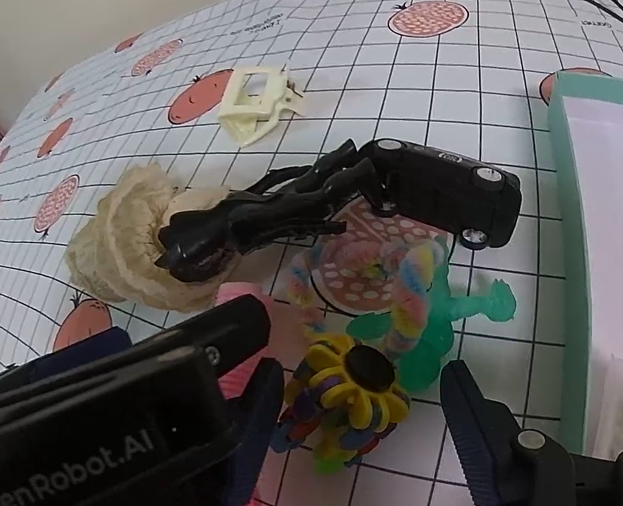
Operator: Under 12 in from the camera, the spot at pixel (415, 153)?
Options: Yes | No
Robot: Yes
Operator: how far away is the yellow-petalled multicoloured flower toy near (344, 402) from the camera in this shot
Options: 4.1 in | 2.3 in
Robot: 4.1 in
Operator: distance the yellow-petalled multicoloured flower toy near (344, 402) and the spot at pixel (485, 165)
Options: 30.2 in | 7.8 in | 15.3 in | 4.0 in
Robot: 4.0 in
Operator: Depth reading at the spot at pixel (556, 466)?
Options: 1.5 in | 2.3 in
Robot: 2.3 in
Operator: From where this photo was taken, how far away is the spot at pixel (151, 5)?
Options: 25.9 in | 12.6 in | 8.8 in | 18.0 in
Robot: 18.0 in
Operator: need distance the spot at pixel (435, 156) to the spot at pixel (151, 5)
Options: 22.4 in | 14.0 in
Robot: 22.4 in
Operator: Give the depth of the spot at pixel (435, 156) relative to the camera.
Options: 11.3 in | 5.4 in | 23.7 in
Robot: 5.4 in
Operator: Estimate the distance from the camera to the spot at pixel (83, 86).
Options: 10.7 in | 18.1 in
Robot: 18.1 in
